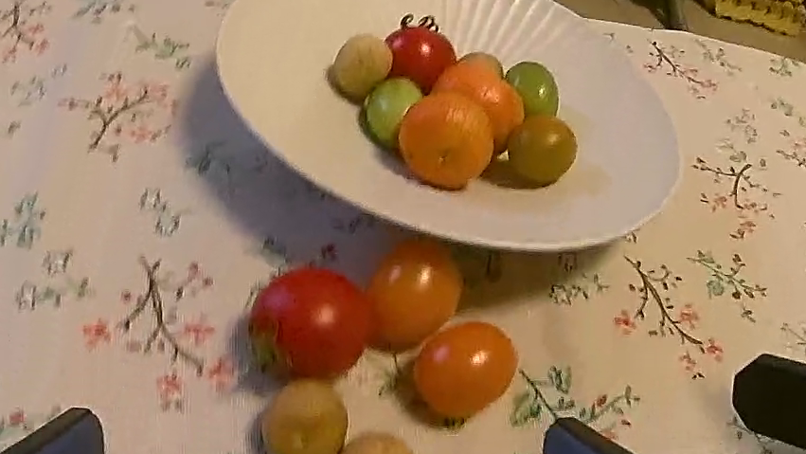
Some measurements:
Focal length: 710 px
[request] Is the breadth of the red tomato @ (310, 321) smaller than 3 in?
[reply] yes
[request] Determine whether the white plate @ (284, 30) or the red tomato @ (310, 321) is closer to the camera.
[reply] the red tomato
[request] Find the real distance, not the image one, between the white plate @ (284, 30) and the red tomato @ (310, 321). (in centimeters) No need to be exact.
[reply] 16 cm
